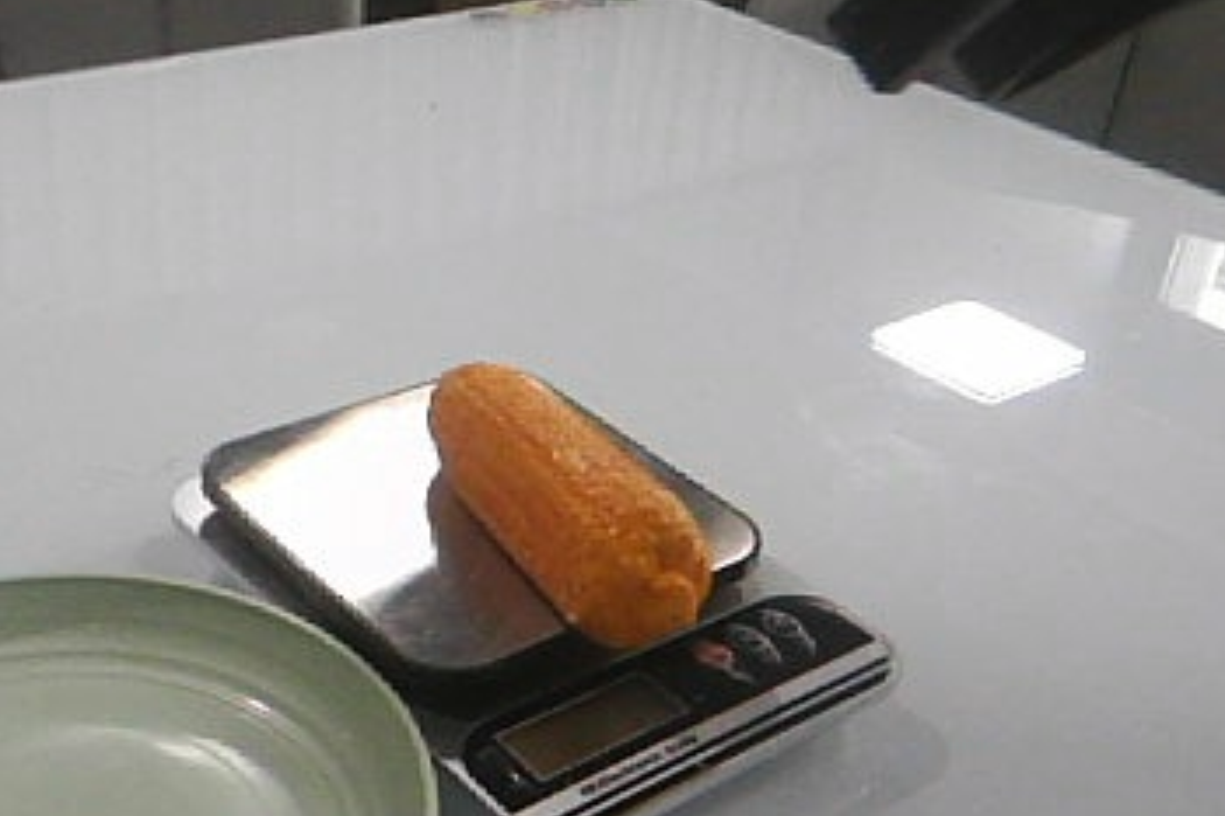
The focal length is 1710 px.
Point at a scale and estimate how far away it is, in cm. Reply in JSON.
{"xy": [579, 737], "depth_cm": 47.1}
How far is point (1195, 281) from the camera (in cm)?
82.4
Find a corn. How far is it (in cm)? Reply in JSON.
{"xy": [572, 506], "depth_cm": 47.6}
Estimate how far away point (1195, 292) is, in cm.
81.6
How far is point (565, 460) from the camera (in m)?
0.49
